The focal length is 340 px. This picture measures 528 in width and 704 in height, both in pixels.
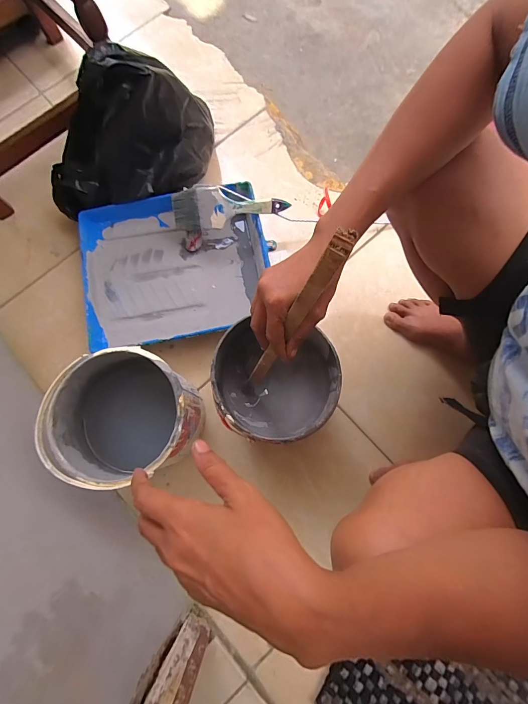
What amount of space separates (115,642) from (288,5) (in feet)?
5.12

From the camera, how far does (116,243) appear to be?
675 mm

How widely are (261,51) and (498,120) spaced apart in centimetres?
107.4

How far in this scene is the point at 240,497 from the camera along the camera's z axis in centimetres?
21.7

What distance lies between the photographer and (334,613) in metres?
0.17

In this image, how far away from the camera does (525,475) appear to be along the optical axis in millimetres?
279

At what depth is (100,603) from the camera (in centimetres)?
40.6

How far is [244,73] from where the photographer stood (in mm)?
1003

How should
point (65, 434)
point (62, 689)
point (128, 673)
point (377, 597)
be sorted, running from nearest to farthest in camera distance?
point (377, 597) → point (62, 689) → point (128, 673) → point (65, 434)

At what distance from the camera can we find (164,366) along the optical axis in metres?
0.47

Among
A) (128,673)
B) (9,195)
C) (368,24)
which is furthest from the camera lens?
(368,24)

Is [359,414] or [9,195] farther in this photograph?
[9,195]

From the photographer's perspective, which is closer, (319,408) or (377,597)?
(377,597)

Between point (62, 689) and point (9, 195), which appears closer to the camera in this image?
point (62, 689)

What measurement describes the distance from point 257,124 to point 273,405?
65.2 centimetres

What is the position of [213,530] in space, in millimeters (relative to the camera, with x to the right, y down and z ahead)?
(-30, 107, 203)

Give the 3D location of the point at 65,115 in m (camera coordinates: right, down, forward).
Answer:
(-0.381, -0.453, 0.646)

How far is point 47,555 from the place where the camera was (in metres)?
0.39

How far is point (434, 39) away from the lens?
1.06 meters

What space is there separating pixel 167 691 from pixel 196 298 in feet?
1.86

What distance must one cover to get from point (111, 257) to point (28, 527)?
0.48 m

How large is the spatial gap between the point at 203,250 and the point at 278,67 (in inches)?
28.57

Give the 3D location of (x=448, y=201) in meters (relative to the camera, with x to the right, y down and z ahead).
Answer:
(0.186, -0.151, 0.339)
